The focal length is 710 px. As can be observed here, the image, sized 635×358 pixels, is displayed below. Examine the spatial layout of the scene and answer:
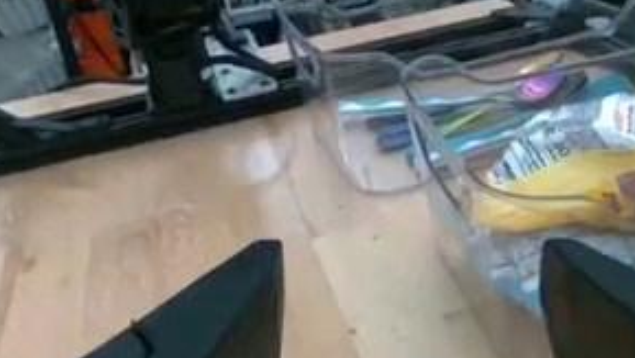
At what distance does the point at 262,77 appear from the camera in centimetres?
64.3

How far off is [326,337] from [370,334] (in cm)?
2.3

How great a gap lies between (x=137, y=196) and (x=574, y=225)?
0.334 meters

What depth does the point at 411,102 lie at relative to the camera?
368mm

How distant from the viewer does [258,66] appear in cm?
64.7

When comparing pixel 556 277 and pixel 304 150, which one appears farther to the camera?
pixel 304 150

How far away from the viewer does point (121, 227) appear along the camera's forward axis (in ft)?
1.642

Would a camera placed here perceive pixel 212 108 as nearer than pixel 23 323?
No

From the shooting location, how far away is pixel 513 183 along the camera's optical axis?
0.307m

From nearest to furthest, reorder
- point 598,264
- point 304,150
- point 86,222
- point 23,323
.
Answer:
1. point 598,264
2. point 23,323
3. point 86,222
4. point 304,150

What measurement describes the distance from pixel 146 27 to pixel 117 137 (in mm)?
99

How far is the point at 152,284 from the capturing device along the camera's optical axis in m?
0.437

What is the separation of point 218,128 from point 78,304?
0.751 ft

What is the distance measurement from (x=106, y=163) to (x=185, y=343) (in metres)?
0.545

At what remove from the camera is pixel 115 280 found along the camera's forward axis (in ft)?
1.464

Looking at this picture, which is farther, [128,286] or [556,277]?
[128,286]

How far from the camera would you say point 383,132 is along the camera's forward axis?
551 mm

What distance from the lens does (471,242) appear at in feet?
1.120

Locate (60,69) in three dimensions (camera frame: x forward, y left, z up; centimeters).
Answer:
(267.0, 96.3, 41.4)

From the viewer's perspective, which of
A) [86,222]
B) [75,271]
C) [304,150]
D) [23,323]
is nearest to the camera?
[23,323]

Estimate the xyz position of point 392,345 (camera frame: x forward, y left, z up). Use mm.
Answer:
(358, -37, -83)

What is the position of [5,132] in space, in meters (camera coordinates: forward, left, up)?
(0.590, 0.257, 0.039)

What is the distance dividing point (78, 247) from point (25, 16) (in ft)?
7.600
